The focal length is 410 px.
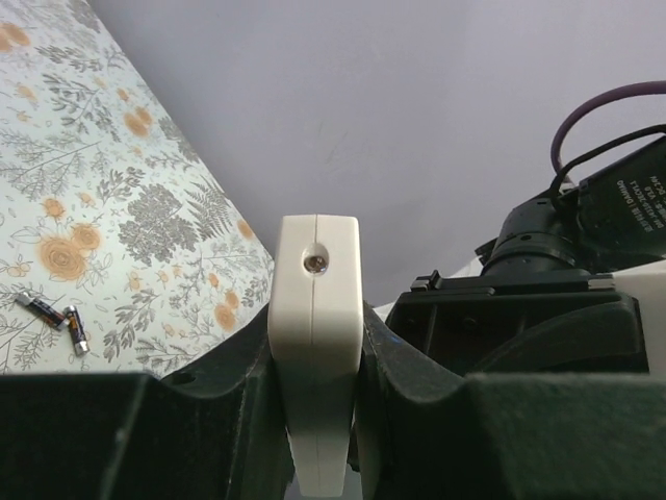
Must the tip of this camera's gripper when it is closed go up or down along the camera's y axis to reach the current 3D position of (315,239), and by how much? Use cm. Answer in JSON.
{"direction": "up", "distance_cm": 2.1}

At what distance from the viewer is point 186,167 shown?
0.651 metres

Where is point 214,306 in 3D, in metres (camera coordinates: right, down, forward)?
(-0.146, 0.070, 0.540)

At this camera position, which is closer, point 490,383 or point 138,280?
point 490,383

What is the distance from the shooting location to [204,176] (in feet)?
2.259

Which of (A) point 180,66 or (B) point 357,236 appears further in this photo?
(A) point 180,66

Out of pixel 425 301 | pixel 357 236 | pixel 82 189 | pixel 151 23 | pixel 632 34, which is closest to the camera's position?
pixel 357 236

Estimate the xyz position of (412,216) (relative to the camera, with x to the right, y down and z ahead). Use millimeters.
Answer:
(162, -69, 755)

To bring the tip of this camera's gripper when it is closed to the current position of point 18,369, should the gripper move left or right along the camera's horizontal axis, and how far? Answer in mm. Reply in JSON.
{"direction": "left", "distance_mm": 225}

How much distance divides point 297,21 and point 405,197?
13.53 inches

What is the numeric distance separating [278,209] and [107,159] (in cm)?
33.6

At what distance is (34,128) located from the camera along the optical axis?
41.9 centimetres

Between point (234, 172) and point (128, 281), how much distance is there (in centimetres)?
37.7

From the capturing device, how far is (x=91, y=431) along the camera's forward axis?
31 mm

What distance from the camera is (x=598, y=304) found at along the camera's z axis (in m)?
0.150

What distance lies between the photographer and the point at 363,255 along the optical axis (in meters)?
0.796

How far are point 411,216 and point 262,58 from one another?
37.6 cm

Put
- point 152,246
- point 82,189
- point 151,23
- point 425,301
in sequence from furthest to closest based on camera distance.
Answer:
1. point 151,23
2. point 152,246
3. point 82,189
4. point 425,301

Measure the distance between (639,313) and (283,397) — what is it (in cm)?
14.3

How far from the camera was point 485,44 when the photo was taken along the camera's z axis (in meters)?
0.629

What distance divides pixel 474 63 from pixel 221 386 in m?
0.706

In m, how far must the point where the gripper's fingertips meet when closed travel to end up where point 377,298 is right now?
0.692

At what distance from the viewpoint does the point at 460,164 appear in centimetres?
70.8

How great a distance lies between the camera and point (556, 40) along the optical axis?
61.4 cm

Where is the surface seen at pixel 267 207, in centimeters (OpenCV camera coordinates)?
(-10.8, -8.7, 77.8)

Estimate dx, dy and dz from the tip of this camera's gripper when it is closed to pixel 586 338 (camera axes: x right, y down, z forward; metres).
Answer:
(0.098, 0.013, 0.000)
